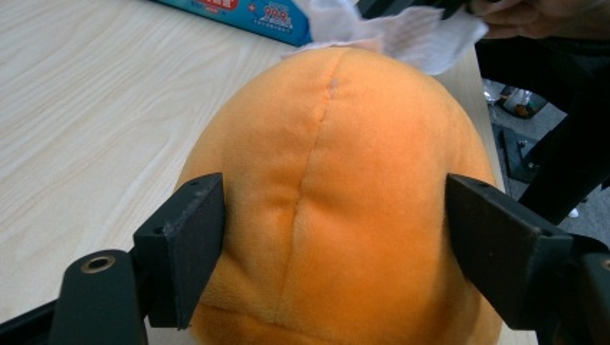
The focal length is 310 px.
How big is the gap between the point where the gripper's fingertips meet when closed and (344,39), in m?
0.069

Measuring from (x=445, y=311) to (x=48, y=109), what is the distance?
9.76 inches

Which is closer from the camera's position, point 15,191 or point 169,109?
point 15,191

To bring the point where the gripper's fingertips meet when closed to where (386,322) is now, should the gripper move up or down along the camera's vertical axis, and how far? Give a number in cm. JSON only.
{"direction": "down", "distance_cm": 3.1}

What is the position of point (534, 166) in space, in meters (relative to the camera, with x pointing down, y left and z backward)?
(-0.027, -0.917, -1.238)

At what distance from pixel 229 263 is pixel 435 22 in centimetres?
13.1

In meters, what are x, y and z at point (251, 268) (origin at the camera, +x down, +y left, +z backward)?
(0.026, 0.015, -0.086)

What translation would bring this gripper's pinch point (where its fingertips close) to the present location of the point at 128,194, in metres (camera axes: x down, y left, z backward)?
(0.005, 0.107, -0.058)

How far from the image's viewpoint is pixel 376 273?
0.081m

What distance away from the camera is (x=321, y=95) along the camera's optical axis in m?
0.091

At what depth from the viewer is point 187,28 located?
290 mm

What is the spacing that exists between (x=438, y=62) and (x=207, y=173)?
11.5cm

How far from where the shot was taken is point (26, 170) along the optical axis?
0.562ft

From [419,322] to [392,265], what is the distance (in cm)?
1.6

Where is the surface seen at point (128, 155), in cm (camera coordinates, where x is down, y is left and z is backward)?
(-1.0, 10.7, -18.8)

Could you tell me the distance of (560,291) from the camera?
6.3 cm

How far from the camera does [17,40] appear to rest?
240mm

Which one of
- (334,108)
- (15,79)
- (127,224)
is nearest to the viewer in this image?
(334,108)

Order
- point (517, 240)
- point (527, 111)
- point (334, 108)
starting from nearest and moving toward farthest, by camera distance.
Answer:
point (517, 240), point (334, 108), point (527, 111)

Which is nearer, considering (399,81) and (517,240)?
(517,240)

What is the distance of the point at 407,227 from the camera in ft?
0.276

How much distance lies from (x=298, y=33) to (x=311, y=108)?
8.93 inches

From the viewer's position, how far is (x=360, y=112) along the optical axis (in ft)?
0.291

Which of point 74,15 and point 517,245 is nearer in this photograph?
point 517,245

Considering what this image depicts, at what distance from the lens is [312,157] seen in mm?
87

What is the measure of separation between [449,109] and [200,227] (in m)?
0.084

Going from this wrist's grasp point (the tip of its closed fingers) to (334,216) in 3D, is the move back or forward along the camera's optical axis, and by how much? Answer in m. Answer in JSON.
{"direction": "back", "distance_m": 0.030}
